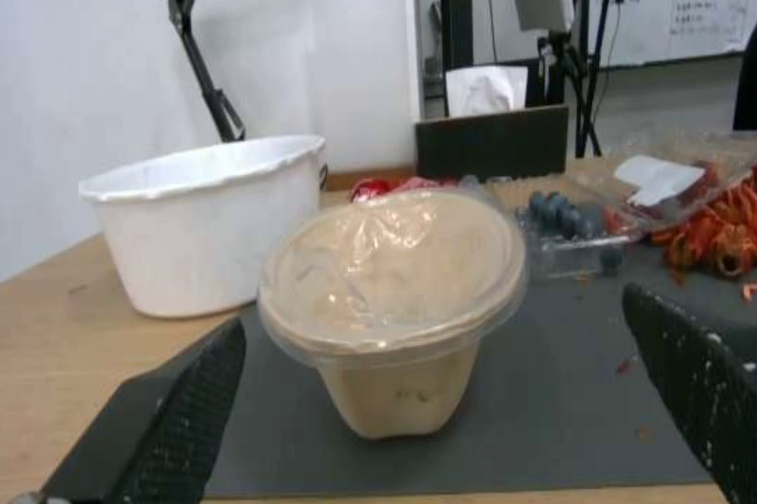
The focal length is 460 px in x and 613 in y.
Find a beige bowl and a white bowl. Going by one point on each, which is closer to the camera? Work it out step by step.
Beige bowl: pixel (385, 292), depth ≈ 30.5 cm
White bowl: pixel (192, 219), depth ≈ 35.2 cm
Comparison: 30.5 < 35.2
Closer to the camera: beige bowl
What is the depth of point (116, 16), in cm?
75.7
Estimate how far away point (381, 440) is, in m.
0.234
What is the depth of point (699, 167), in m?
0.403
